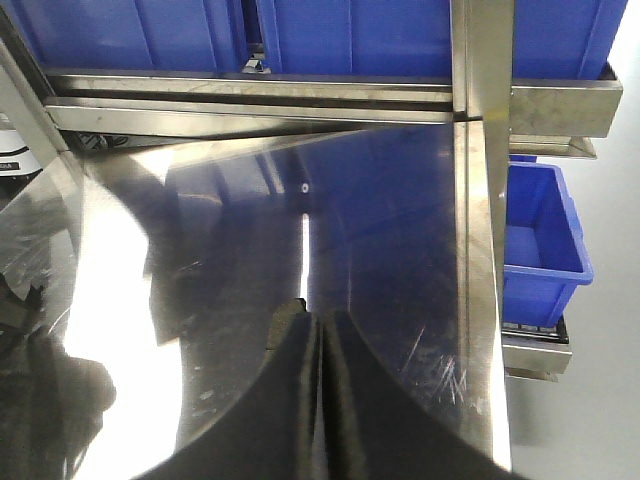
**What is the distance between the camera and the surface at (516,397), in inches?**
44.9 in

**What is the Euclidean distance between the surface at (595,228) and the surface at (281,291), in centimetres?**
126.1 cm

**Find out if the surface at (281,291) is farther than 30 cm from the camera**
Yep

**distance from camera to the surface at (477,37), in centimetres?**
52.8 cm

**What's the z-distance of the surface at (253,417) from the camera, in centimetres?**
7.2 cm

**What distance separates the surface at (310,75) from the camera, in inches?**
26.9 in

